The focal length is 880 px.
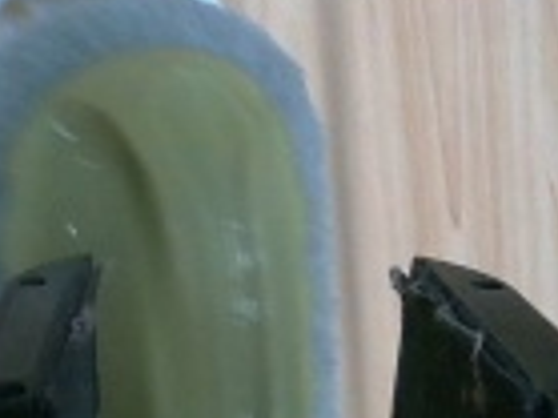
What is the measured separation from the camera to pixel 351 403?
0.852 ft

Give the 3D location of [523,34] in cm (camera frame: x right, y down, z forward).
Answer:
(7.7, -5.5, 30.1)

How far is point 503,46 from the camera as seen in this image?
0.968 ft

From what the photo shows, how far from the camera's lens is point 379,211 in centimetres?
26.5

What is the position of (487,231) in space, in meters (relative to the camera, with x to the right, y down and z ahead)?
(0.066, 0.008, 0.293)

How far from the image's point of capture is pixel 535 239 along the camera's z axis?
0.31m

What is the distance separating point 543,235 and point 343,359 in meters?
0.09

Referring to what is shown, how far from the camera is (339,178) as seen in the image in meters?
0.26

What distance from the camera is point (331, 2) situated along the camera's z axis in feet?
0.83

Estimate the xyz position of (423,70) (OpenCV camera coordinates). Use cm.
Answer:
(4.2, -4.1, 27.5)

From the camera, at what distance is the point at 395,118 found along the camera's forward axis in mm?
268

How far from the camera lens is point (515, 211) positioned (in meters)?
0.30

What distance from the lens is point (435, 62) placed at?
277 millimetres
